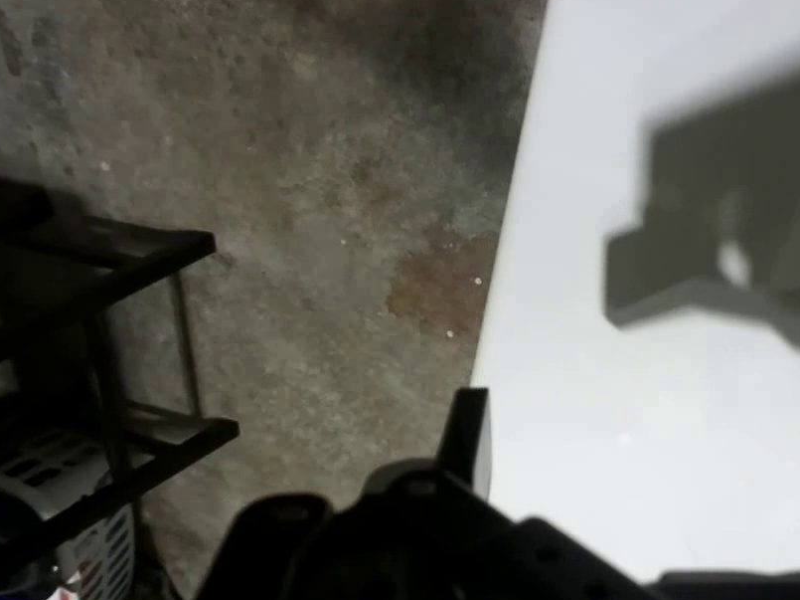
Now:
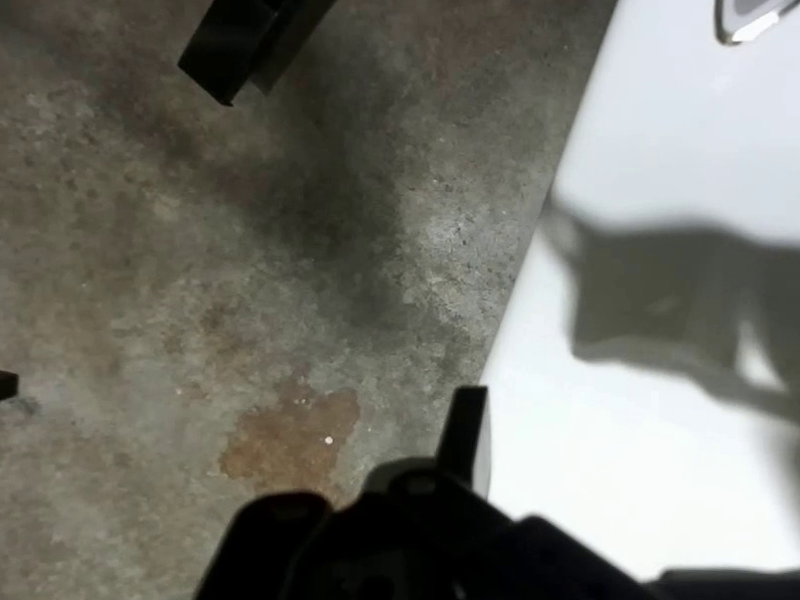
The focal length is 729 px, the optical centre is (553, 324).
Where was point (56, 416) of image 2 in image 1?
[249, 268]
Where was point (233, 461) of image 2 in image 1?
[397, 302]
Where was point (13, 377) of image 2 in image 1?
[209, 236]
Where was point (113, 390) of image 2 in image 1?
[290, 243]
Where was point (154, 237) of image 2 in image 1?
[299, 96]
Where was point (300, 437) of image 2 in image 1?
[452, 279]
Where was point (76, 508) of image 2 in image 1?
[279, 345]
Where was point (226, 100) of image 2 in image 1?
out of view
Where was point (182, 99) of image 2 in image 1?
out of view
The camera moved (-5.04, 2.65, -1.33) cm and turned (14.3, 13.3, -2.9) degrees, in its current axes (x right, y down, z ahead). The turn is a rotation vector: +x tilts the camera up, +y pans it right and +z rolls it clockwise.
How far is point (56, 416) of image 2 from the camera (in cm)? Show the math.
Same point in image 1: (249, 268)
Lens distortion: small
Corrected for the turn = (249, 268) rotated by (-14.3, -13.3, 2.9) degrees = (18, 435)
Parallax in x = 18 - 56 = -38 px
Pixels from centre = 18 - 553 = -535 px
Depth = (focal length · move right - pixels from centre · move ahead) / parallax = (729 · (-5.04) - (-535) · (-1.33)) / (-38) = (-3674.16 - 711.55) / (-38) = -4385.71 / (-38) = 115.4 cm
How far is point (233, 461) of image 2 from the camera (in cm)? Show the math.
Same point in image 1: (397, 302)
Lens distortion: small
Corrected for the turn = (397, 302) rotated by (-14.3, -13.3, 2.9) degrees = (197, 480)
Parallax in x = 197 - 233 = -36 px
Pixels from centre = 197 - 553 = -356 px
Depth = (focal length · move right - pixels from centre · move ahead) / parallax = (729 · (-5.04) - (-356) · (-1.33)) / (-36) = (-3674.16 - 473.48) / (-36) = -4147.64 / (-36) = 115.2 cm
